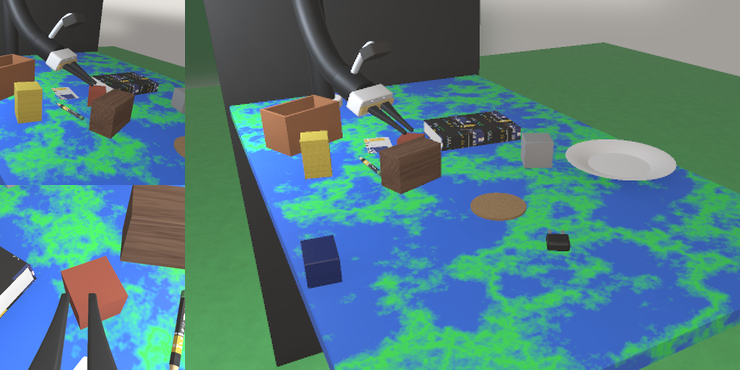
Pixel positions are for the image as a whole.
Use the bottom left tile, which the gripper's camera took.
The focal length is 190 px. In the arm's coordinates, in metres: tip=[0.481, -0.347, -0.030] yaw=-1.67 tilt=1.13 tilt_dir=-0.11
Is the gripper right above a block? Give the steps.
Block: at (175, 226)
Going straight down, the gripper lands at: (79, 297)
Error right in the picture ≈ 0.086 m
Error up in the picture ≈ 0.062 m
Picture right, in the arm's axes = (cos(yaw), sin(yaw)) = (cos(-1.67), sin(-1.67)) = (-0.099, -0.995)
Picture up, in the arm's axes = (-sin(yaw), cos(yaw)) = (0.995, -0.099)
Move = error right × picture right + error up × picture up = 0.086 × (-0.099, -0.995) + 0.062 × (0.995, -0.099) = (0.053, -0.092) m
Goal = tip + move = (0.481, -0.347) + (0.053, -0.092) = (0.534, -0.439) m
Length of the move = √(0.053² + (-0.092)²) = 0.106 m
Lined up (within 0.02 m)? 0.106 ≥ 0.02, so no
